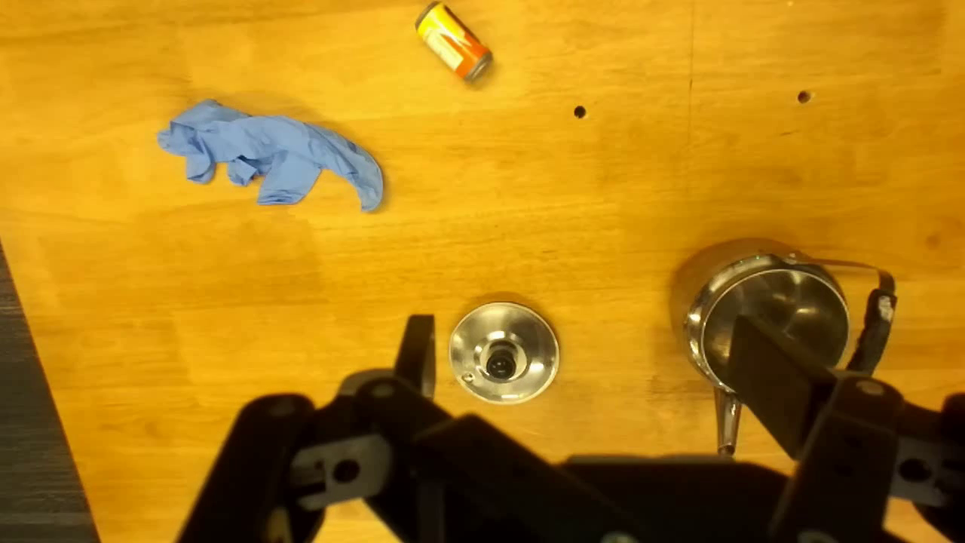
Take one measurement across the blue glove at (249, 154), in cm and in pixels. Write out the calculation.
True size ~ 18.3 cm
Edge pixels: (158, 134), (384, 185)
Size in pixels = sqrt((384 - 158)**2 + (185 - 134)**2) = 232 px
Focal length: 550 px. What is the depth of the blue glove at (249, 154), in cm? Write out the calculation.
Distance = focal length * true size / size in pixels = 550 * 18.3 / 232 = 43.4 cm
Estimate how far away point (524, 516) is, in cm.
7.5
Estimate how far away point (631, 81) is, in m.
0.407
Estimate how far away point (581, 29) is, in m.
0.400
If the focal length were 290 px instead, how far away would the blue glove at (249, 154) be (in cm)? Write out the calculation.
Distance = focal length * true size / size in pixels = 290 * 18.3 / 232 = 22.9 cm
